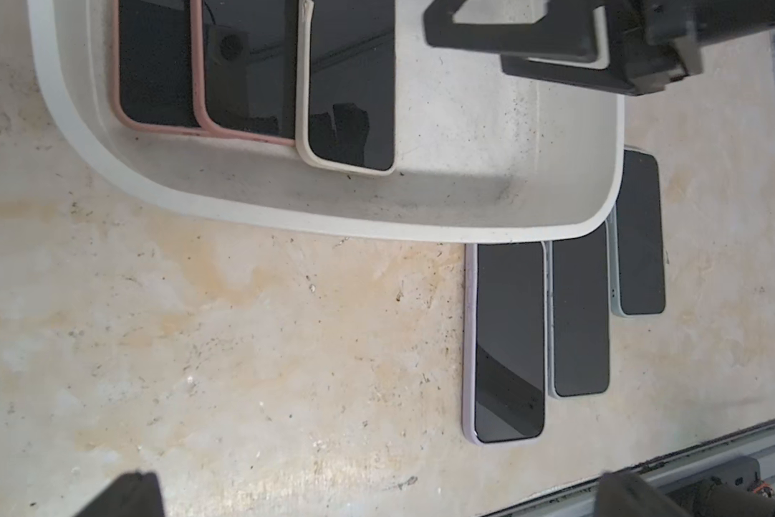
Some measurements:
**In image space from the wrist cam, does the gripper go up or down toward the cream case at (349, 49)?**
Up

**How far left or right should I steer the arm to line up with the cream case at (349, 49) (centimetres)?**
0.6 cm left

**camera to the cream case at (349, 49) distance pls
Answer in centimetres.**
29.9 cm

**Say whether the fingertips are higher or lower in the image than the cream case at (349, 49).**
Lower

